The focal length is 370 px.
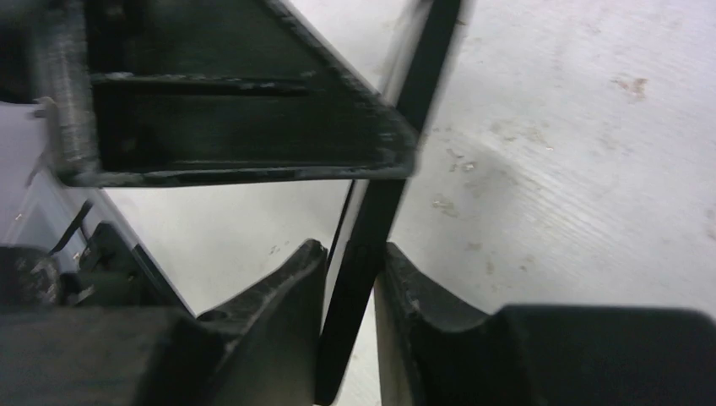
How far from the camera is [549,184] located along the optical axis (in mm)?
234

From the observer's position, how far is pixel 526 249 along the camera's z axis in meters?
0.235

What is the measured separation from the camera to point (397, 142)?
10.0 cm

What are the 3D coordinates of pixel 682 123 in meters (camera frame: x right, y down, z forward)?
(0.188, -0.045, 0.208)

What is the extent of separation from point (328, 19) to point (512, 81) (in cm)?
17.5

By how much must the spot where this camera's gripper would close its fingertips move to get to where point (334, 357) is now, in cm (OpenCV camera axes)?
(-0.4, 3.3, -2.9)

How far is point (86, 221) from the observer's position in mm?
444

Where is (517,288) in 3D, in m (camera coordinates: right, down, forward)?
(0.104, 0.055, 0.234)

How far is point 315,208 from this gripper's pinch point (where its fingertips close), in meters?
0.163

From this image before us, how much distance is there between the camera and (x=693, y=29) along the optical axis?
211mm

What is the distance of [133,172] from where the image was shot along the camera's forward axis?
0.081 meters

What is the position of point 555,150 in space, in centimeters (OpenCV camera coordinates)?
(12.9, -3.3, 23.5)

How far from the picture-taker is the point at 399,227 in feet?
0.899

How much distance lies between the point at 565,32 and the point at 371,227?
222mm

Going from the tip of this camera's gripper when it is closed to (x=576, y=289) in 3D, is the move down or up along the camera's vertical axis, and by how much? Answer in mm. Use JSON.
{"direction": "down", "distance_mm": 34}

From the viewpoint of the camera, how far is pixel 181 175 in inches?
3.32

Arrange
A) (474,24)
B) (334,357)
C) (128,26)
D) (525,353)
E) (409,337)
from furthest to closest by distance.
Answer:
(474,24)
(334,357)
(128,26)
(409,337)
(525,353)

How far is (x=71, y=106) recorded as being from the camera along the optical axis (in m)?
0.075

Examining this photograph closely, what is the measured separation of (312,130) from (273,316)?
1.86 inches

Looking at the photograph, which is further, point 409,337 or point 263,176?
point 263,176

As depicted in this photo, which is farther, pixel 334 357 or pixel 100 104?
pixel 334 357

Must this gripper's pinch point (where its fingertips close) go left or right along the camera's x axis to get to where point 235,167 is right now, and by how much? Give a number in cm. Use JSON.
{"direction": "left", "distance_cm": 2.6}

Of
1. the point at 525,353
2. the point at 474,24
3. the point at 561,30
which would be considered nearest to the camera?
the point at 525,353

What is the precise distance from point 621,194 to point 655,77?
73 millimetres

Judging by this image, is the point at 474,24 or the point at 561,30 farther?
the point at 474,24

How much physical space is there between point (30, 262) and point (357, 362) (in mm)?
278

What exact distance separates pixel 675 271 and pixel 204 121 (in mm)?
248
